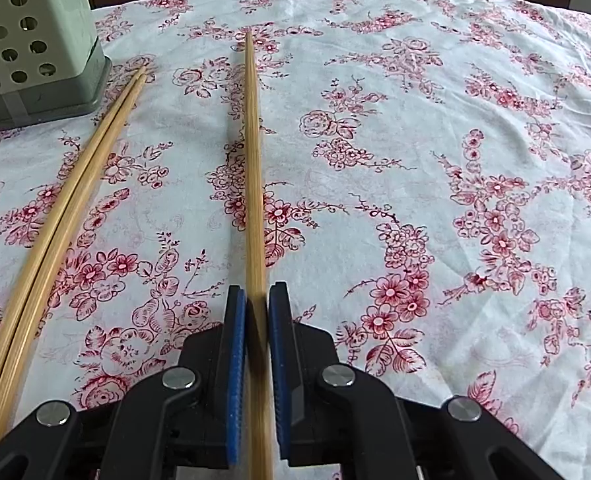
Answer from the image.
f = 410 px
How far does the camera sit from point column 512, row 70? 223 mm
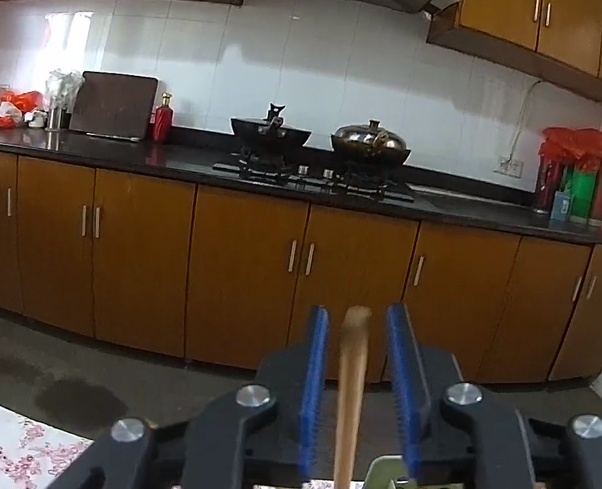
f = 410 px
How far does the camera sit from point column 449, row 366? 84 mm
